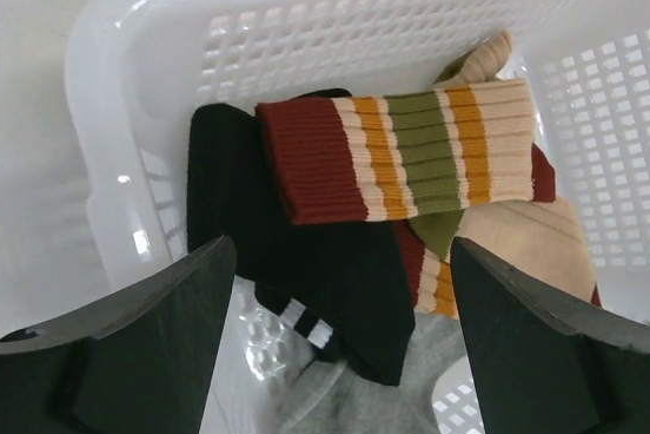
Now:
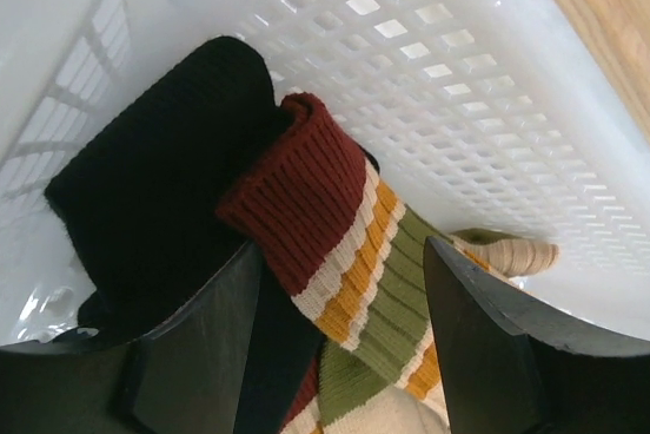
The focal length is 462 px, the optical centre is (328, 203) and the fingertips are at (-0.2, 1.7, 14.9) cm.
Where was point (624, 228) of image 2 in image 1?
out of view
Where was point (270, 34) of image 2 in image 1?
[216, 89]
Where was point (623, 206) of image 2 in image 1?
out of view
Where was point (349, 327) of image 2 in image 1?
[404, 205]
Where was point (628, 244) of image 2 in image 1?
out of view
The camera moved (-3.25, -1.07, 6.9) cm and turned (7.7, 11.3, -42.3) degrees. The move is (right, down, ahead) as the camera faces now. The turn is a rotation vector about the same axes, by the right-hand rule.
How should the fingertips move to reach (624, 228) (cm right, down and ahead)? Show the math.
Same point in image 1: out of view, so can't triangulate
Depth ≈ 19.5 cm
Right of the camera ≈ 13.0 cm
Down from the camera ≈ 1.0 cm
Offset = (right, down, depth) − fingertips = (13.0, 1.0, 19.5) − (-0.2, 1.7, 14.9) = (13.2, -0.7, 4.6) cm
Between the fingers? no
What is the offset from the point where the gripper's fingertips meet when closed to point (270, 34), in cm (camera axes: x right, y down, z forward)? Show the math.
Same point in image 1: (216, 89)
Lens distortion: small
Corrected for the turn = (216, 89) rotated by (-7.7, -11.3, 42.3) degrees = (216, 66)
Shift in x = 216 − 270 = -54 px
Pixels from centre = 216 − 328 = -112 px
Depth = (focal length × move right − pixels from centre × move ahead) ÷ shift = (462 × (-3.25) − (-112) × 6.9) ÷ (-54) = (-1501.5 − (-772.8)) ÷ (-54) = -728.7 ÷ (-54) = 13.5 cm
Right of the camera = (x − centre x) × depth ÷ focal length = (270 − 328) × 13.5 ÷ 462 = -1.7 cm
Down from the camera = (y − centre y) × depth ÷ focal length = (34 − 203) × 13.5 ÷ 462 = -4.9 cm
Offset = (right, down, depth) − fingertips = (-1.7, -4.9, 13.5) − (-0.2, 1.7, 14.9) = (-1.5, -6.6, -1.4) cm
Between the fingers? no
